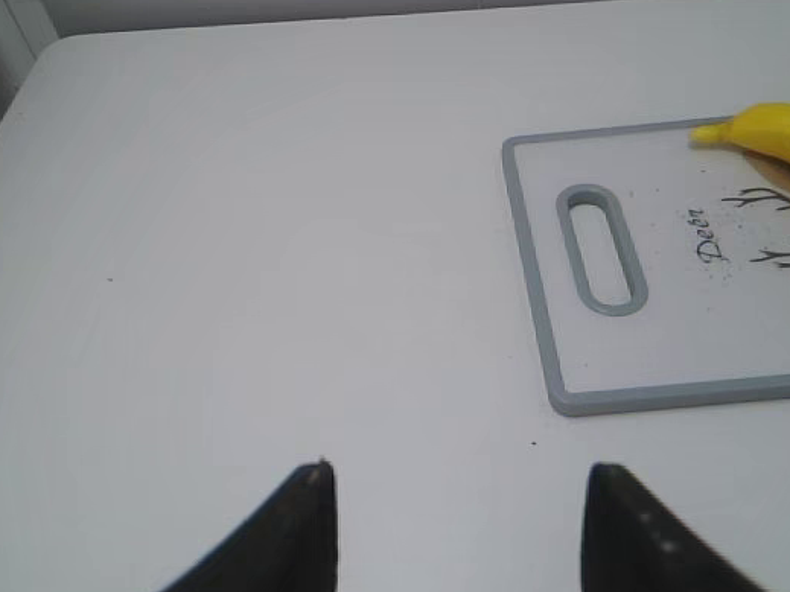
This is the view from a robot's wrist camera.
[request] Is the cutting board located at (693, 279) positioned less than 200 mm from the arm's fingertips? True or false?
[reply] false
